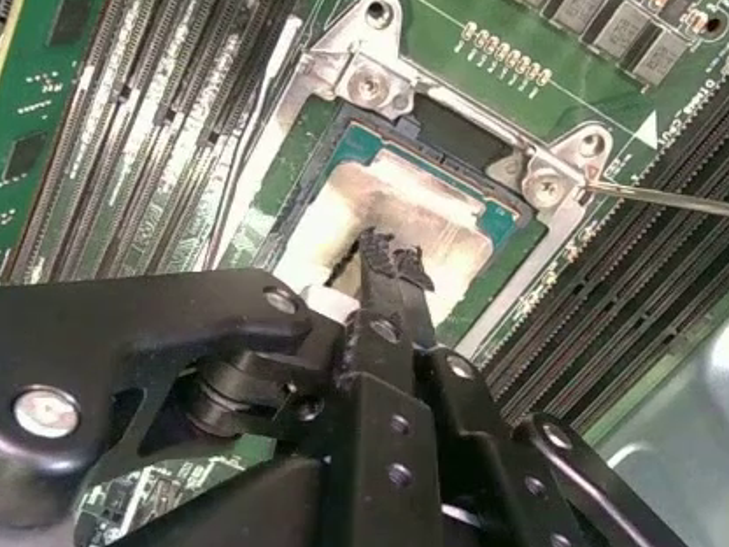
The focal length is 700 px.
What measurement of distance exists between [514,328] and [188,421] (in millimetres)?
104

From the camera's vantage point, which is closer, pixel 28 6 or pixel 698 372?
pixel 28 6

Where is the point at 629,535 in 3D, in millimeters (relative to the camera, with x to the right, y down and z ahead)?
(39, 39, 102)

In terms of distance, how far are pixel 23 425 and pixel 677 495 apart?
16.4 cm

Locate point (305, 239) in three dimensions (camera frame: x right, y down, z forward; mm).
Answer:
(-14, -8, 163)

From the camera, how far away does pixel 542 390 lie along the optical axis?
0.638 feet

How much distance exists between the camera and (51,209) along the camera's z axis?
0.527 feet

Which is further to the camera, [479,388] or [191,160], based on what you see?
[191,160]

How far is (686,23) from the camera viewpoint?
14.9 centimetres

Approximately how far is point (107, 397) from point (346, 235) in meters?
0.094

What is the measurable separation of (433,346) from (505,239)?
4.0 cm

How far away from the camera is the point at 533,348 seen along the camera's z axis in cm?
18.7

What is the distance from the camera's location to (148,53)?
0.146 metres

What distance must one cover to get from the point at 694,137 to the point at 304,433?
11.1 cm

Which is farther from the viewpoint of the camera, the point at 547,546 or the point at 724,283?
the point at 724,283

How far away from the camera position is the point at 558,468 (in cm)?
11.0

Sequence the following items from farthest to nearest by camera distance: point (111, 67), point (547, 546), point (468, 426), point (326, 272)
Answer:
point (326, 272) → point (111, 67) → point (468, 426) → point (547, 546)

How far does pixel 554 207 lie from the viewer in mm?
164

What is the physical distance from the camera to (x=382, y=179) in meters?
0.155

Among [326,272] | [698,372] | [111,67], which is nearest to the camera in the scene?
[111,67]

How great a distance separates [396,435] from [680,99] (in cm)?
11.1

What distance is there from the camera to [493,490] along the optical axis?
0.092m

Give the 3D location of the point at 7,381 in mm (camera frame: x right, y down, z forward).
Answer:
(-36, 11, 68)
